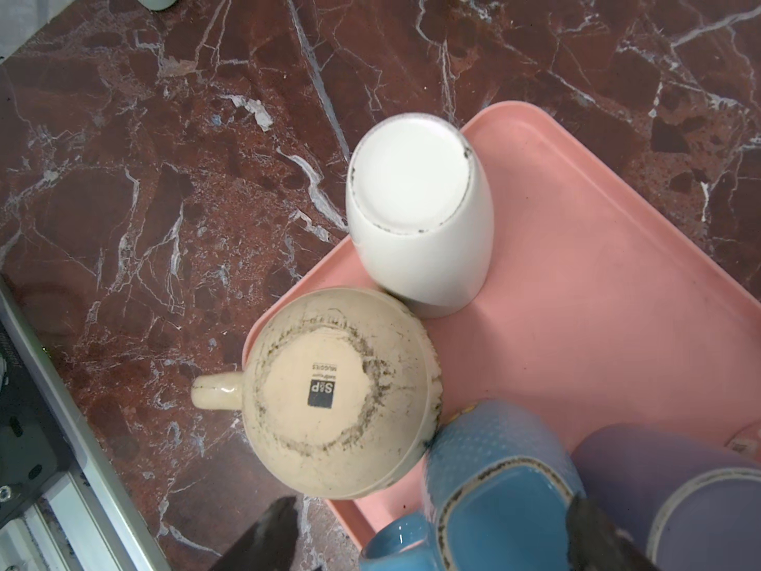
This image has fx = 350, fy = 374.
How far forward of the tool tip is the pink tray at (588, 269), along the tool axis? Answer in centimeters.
16.0 centimeters

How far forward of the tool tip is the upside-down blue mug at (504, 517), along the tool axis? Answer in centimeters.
1.6 centimeters

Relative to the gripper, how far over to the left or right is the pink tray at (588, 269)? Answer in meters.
right: 0.105 meters

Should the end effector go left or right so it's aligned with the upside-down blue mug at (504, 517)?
right

